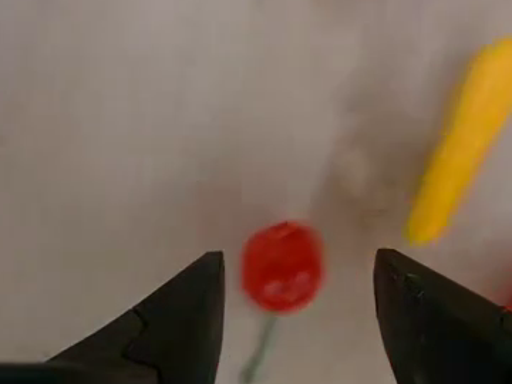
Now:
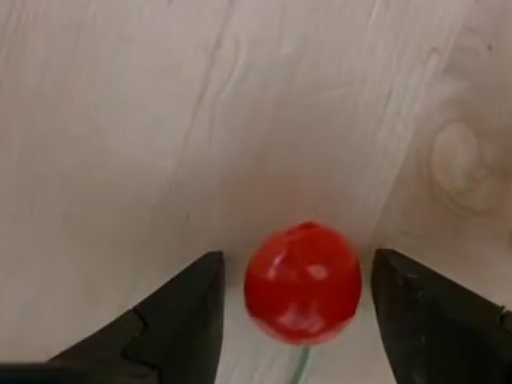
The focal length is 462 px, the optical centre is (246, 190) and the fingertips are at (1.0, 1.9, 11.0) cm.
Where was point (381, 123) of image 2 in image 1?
[305, 148]
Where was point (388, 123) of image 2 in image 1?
[310, 148]
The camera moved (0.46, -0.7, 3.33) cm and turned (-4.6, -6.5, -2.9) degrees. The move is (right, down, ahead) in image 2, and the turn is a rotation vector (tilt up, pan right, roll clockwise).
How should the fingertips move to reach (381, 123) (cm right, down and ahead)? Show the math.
Match in image 1: (305, 148)
Lens distortion: small
With the camera's turn undone = (305, 148) rotated by (4.6, 6.5, 2.9) degrees = (363, 113)
Disparity in x = 363 - 381 = -18 px
Pixels from centre = 363 - 246 = 117 px
Depth = (focal length * move right - pixels from centre * move ahead) / disparity = (462 * 0.46 - 117 * 3.33) / (-18) = (212.52 - 389.61) / (-18) = -177.09 / (-18) = 9.8 cm
Right of the camera = (x - centre x) * depth / focal length = (381 - 246) * 9.8 / 462 = 2.9 cm
Down from the camera = (y - centre y) * depth / focal length = (123 - 190) * 9.8 / 462 = -1.4 cm
From the fingertips = (right, down, depth) - fingertips = (2.9, -1.4, 9.8) - (1.0, 1.9, 11.0) = (1.9, -3.3, -1.2) cm
Would closing now pinch that exact spot? no
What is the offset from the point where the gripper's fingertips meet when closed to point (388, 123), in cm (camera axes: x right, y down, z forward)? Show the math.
Match in image 1: (310, 148)
Lens distortion: small, but the point shifts too little to triangulate reliably
Estimated depth ~ 9.6 cm
Right of the camera = (x - centre x) * depth / focal length = (388 - 246) * 9.6 / 462 = 3.0 cm
Down from the camera = (y - centre y) * depth / focal length = (123 - 190) * 9.6 / 462 = -1.4 cm
From the fingertips = (right, down, depth) - fingertips = (3.0, -1.4, 9.6) - (1.0, 1.9, 11.0) = (2.0, -3.3, -1.4) cm
Would closing now pinch that exact spot? no
